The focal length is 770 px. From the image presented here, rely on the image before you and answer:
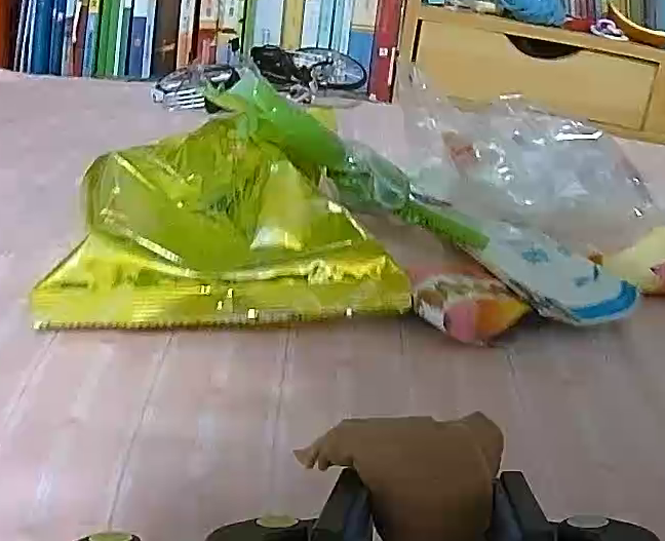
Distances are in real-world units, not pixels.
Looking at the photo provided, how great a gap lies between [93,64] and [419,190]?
45.7cm

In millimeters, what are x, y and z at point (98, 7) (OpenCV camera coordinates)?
(-228, -248, 679)

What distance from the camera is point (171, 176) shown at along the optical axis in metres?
0.355

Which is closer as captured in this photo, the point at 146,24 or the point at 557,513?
the point at 557,513

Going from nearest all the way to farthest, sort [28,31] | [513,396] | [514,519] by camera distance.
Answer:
[514,519] → [513,396] → [28,31]

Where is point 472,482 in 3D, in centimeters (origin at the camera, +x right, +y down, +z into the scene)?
(2.4, 3.7, 12.7)

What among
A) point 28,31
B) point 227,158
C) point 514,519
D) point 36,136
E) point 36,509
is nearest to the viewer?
point 514,519

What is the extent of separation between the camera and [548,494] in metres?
0.229

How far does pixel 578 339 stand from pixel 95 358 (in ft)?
0.654

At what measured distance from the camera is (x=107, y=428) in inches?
9.38

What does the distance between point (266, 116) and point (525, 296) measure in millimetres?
134

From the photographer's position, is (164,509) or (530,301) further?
(530,301)

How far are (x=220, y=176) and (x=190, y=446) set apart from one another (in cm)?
15.2

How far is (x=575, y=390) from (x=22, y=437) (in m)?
0.202

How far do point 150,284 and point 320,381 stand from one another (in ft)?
0.236

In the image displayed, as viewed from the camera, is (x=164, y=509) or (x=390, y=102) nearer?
(x=164, y=509)

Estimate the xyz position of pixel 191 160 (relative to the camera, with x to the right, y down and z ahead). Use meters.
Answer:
(-0.069, -0.053, 0.365)

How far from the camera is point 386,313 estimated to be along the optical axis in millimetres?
301

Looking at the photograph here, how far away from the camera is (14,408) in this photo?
241mm

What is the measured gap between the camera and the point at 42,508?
203 millimetres

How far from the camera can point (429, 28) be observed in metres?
0.682

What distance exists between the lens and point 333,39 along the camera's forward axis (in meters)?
0.719

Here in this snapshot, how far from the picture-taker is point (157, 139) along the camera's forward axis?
20.25 inches
